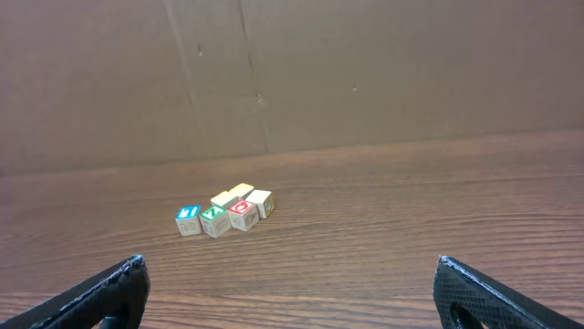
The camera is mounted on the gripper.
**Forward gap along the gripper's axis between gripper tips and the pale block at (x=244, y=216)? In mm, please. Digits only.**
268

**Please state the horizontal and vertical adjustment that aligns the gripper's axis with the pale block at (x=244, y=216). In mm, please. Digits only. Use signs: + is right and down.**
(-64, 164)

